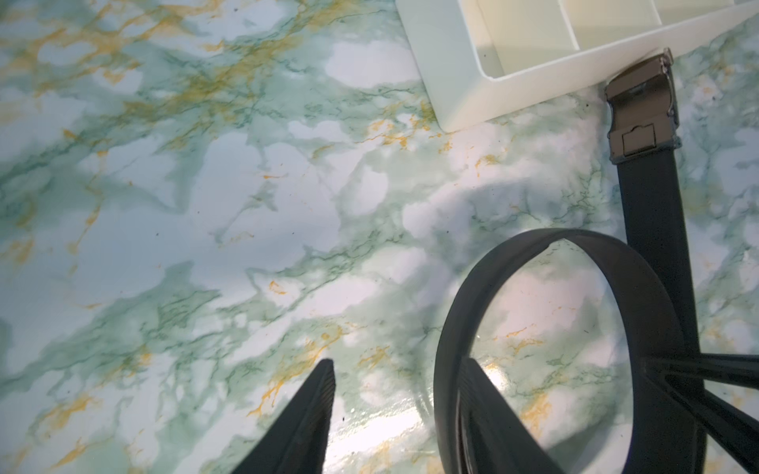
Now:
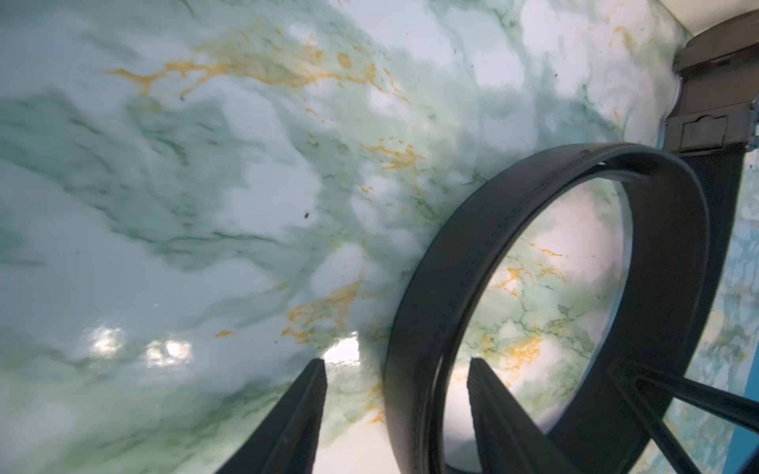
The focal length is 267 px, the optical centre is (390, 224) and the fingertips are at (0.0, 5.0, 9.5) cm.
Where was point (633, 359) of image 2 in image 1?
[653, 356]
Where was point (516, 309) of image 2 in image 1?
[508, 387]
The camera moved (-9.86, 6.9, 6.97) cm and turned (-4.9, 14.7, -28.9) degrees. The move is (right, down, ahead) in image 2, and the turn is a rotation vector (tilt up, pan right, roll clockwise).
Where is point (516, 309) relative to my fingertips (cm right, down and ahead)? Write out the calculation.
In image 1: (508, 387)
Lens distortion: small
Corrected for the turn = (508, 387) rotated by (4.9, -14.7, 28.9) degrees = (354, 370)
Shift in x = 354 - 516 = -162 px
Pixels from centre = 354 - 390 = -36 px
Depth = (focal length · move right - pixels from centre · move ahead) / shift = (267 · (-9.86) - (-36) · 6.97) / (-162) = (-2632.62 - (-250.92)) / (-162) = -2381.7 / (-162) = 14.7 cm
Right of the camera ≈ 6.9 cm
Down from the camera ≈ 4.4 cm
Offset = (right, down, depth) - fingertips = (6.9, 4.4, 14.7) - (0.0, 5.0, 9.5) = (6.9, -0.6, 5.2) cm
If I closed now, would that point be between the fingertips? no
